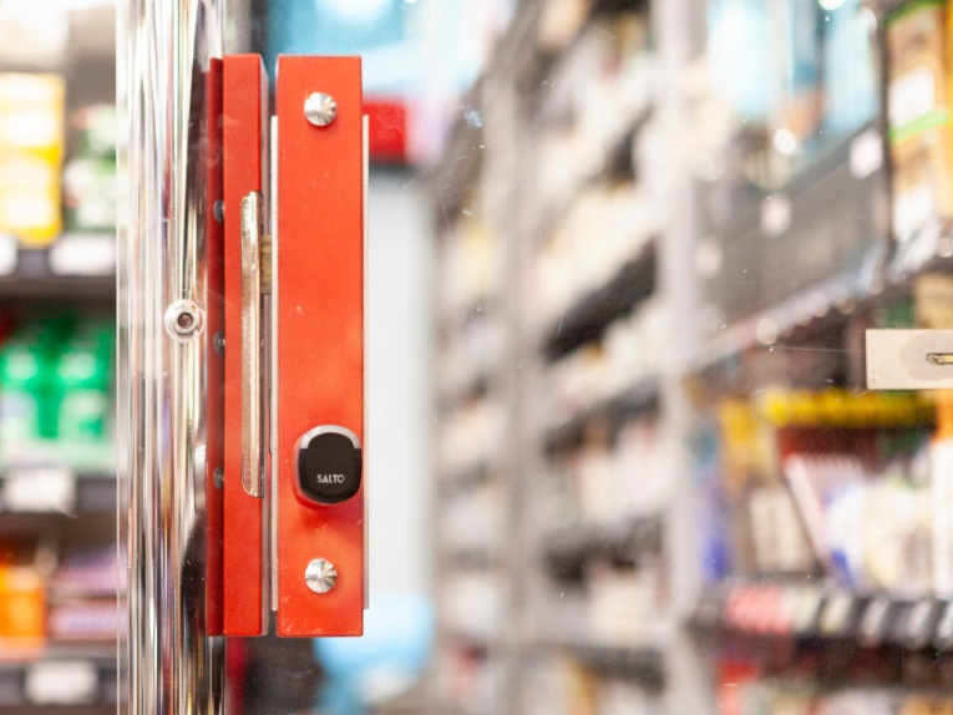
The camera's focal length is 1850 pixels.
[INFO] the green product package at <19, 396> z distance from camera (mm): 1632
